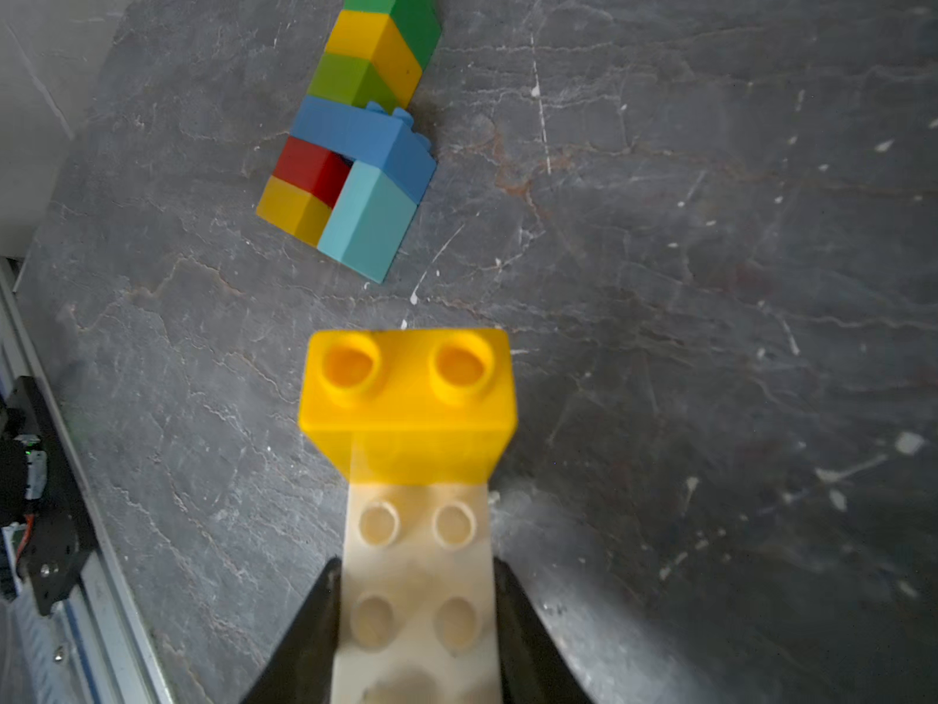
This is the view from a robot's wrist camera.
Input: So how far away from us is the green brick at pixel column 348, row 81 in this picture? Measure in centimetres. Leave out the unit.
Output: 17.1
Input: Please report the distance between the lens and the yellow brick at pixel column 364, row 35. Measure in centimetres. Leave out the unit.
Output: 17.0
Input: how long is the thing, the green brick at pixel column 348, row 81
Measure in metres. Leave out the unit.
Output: 0.035
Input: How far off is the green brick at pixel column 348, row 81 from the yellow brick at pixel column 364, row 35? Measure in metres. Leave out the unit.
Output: 0.019
